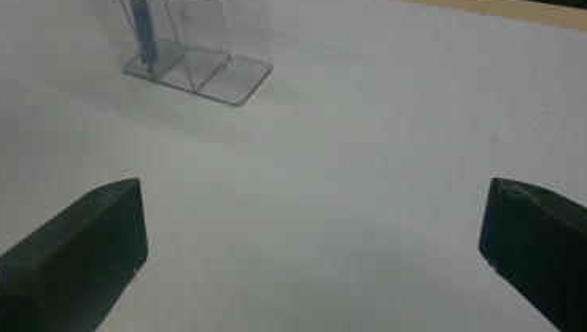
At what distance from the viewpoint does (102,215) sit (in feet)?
0.232

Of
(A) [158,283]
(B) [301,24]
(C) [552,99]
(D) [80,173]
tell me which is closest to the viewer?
(A) [158,283]

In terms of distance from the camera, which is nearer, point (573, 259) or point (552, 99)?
point (573, 259)

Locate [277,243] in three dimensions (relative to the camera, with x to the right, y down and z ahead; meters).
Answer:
(-0.009, 0.043, 0.192)

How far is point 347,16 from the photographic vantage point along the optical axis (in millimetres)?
341

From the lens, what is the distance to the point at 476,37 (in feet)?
1.014

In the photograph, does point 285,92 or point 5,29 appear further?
point 5,29

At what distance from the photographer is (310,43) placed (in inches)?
12.35

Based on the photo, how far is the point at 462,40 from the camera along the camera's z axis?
1.010 ft

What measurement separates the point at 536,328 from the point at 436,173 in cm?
9.2

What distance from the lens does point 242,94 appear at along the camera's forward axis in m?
0.267

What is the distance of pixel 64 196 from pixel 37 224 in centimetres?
2.3

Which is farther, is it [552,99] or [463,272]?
[552,99]

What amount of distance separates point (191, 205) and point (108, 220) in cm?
13.9

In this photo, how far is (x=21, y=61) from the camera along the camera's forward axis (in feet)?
1.040

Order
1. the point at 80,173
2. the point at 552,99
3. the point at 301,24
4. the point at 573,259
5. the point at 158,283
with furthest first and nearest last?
the point at 301,24 > the point at 552,99 > the point at 80,173 > the point at 158,283 > the point at 573,259

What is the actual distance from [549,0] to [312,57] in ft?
5.709

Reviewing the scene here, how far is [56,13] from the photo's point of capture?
373 millimetres

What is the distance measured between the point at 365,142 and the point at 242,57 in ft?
0.347

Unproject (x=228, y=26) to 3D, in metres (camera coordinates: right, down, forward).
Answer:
(-0.041, -0.087, 0.213)

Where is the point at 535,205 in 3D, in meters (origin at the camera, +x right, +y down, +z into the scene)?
(0.049, 0.008, 0.071)

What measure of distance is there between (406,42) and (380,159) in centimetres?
14.1

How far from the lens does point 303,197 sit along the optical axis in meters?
0.210
